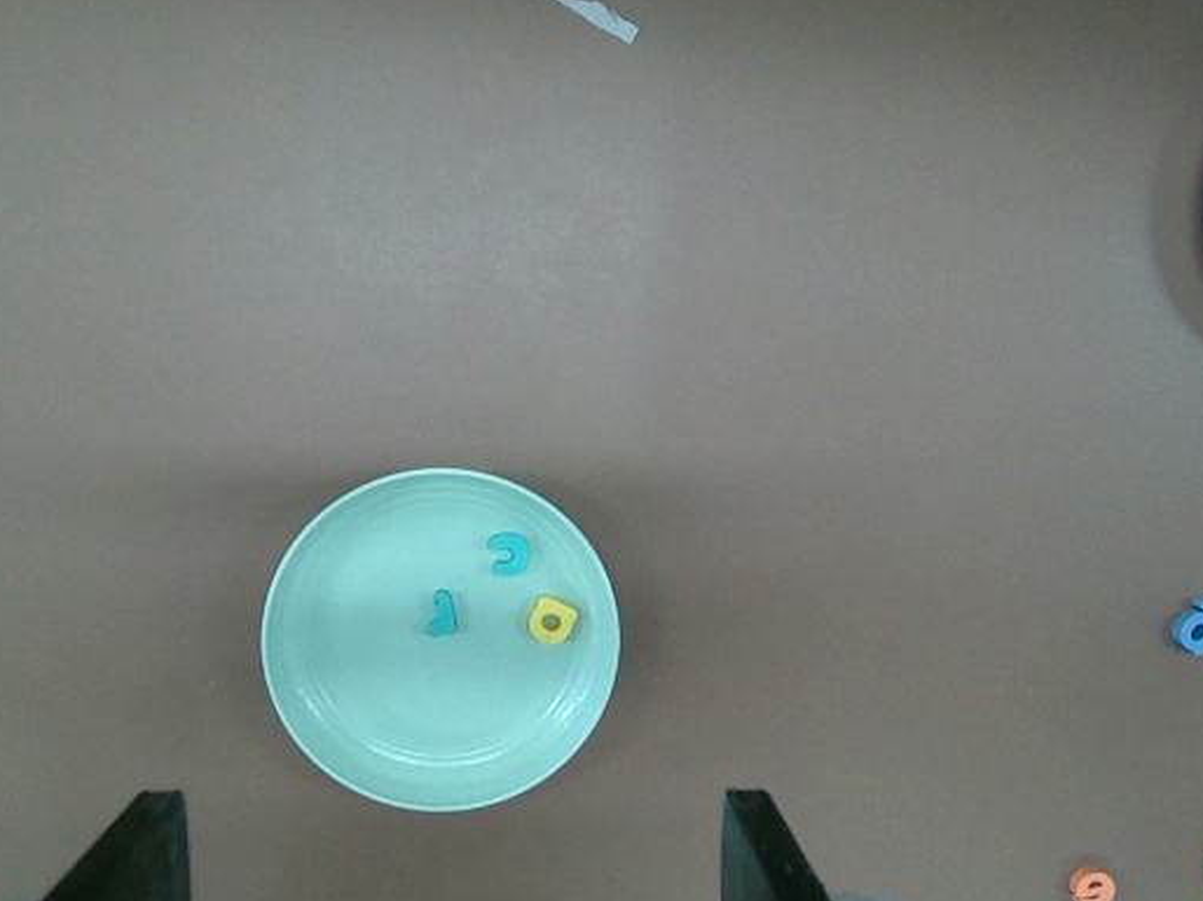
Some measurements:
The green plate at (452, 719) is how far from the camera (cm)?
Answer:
about 52.6 cm
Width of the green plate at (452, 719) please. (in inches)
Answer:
about 7.7 in
